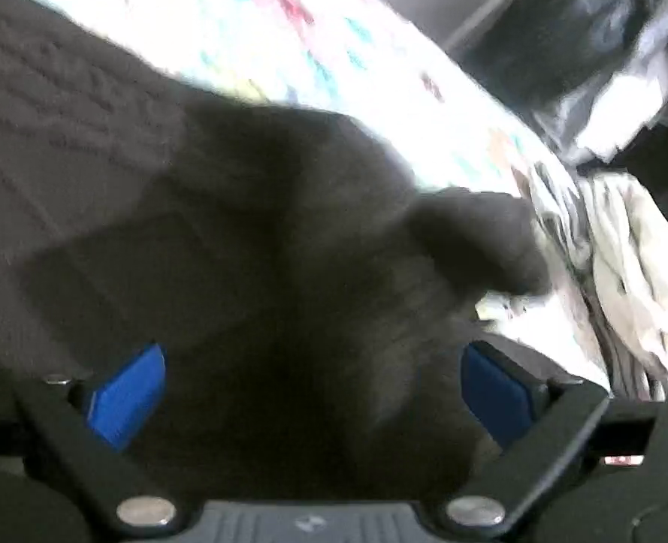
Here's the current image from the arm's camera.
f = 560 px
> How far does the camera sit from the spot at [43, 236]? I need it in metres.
Close to 0.200 m.
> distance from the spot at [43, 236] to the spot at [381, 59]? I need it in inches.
The distance is about 20.5 in.
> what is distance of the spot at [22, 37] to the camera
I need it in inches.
Somewhere near 9.5 in.
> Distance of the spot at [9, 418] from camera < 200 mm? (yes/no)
yes
